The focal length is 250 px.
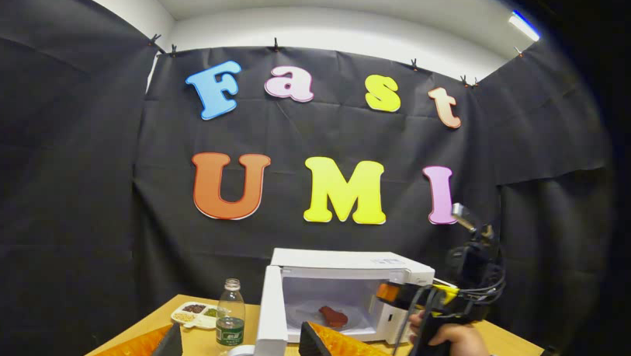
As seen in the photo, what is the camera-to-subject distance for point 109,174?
0.69 m

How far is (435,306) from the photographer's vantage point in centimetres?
23.6

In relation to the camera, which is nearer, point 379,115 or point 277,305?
point 277,305

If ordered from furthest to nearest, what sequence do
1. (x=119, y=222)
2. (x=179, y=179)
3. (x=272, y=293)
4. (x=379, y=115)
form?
(x=379, y=115) > (x=179, y=179) > (x=119, y=222) > (x=272, y=293)

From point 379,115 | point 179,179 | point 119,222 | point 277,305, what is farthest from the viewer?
point 379,115

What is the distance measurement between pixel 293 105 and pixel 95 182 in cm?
90.4

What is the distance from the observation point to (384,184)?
3.587 feet

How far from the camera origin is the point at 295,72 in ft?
3.77

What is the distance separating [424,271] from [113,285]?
41.32 inches

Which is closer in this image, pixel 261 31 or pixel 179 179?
pixel 179 179

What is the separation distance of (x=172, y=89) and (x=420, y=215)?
4.385 ft

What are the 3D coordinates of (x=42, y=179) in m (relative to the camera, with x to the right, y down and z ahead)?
(-0.787, -0.049, 0.397)

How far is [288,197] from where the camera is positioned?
99.2 cm

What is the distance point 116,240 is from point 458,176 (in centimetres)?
160.2

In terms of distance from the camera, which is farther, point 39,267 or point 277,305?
point 39,267

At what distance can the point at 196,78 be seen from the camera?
1034mm

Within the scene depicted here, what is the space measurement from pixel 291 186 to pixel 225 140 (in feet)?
1.17

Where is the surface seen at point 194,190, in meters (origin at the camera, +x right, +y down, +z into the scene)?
(-0.481, 0.049, 0.907)

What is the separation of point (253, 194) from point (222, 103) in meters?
0.50

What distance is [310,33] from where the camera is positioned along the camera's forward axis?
1275mm

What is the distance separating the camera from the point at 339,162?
1.08 meters

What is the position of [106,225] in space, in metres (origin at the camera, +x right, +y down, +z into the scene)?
(-0.746, 0.172, 0.647)

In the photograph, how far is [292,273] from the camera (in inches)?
20.30
